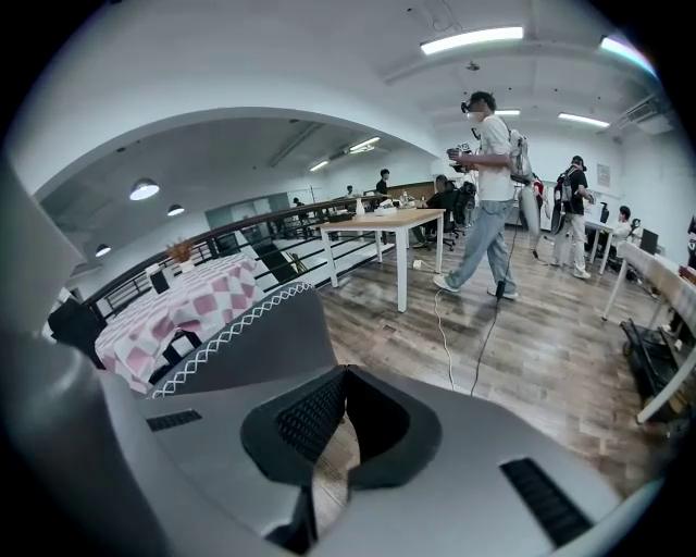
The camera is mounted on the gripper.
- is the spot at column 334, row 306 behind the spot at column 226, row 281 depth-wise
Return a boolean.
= true
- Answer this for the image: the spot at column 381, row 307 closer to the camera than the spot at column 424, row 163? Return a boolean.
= true
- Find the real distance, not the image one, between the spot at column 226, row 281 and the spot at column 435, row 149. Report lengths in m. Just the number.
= 5.73
